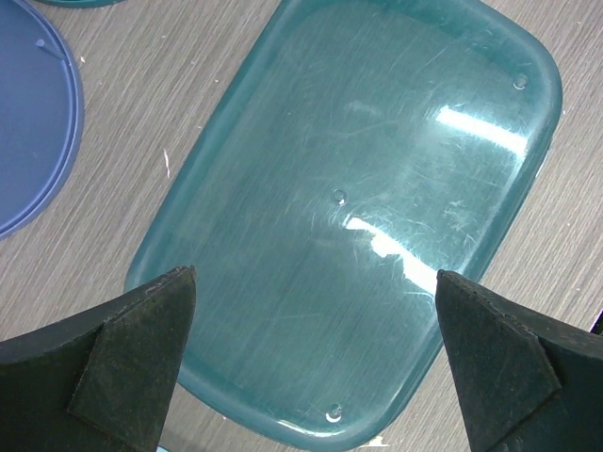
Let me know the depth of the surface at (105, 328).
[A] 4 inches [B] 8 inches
A

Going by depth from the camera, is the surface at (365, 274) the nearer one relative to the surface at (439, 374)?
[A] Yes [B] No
A

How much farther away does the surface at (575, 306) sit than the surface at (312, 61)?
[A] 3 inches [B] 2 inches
B

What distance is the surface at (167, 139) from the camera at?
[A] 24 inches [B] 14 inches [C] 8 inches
B

